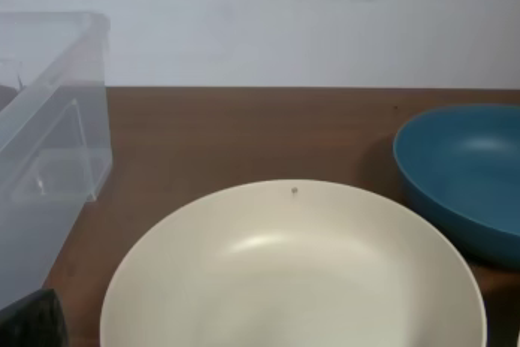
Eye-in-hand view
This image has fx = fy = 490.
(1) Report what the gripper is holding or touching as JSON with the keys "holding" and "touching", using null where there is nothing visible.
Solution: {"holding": null, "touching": null}
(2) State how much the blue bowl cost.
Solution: I can't tell the blue bowl's price from a photo.
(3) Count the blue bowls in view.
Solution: One blue bowl
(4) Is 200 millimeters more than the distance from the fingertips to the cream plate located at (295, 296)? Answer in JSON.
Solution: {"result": false}
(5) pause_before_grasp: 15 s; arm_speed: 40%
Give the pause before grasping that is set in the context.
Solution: 15 s
